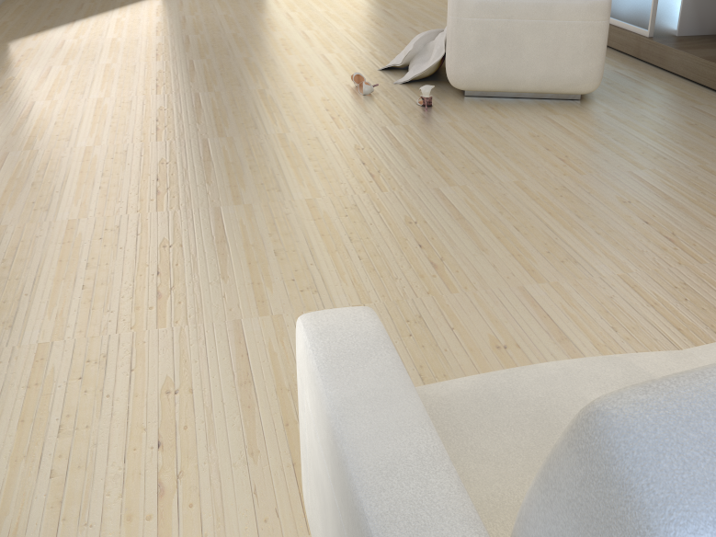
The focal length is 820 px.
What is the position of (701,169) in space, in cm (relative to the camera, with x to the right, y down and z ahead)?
(154, -44, 358)

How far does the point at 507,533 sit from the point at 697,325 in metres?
1.48

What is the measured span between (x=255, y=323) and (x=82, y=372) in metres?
0.49

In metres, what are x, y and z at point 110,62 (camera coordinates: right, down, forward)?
(-1.66, -1.39, 5.51)

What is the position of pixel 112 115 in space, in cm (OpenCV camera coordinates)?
(-130, -81, 437)

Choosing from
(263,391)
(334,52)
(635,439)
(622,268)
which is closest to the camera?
(635,439)

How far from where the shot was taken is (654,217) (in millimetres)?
3099

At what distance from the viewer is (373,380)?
1152 millimetres

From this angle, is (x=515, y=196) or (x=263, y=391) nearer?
(x=263, y=391)

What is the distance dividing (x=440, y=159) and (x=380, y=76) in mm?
1610

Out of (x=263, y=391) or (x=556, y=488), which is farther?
(x=263, y=391)

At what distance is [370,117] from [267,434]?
2.67 m

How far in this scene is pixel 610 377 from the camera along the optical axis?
1480mm

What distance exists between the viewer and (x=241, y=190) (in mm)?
3375

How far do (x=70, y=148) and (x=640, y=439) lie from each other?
367 centimetres

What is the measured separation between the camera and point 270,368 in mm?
2208

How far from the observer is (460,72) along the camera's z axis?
455 centimetres

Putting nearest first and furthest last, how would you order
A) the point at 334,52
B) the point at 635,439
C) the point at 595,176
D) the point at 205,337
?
1. the point at 635,439
2. the point at 205,337
3. the point at 595,176
4. the point at 334,52

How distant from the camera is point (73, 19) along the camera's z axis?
6.95 m

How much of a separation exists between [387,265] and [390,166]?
98 cm

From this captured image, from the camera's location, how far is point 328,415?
110 cm

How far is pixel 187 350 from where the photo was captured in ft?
7.52

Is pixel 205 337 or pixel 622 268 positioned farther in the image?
pixel 622 268
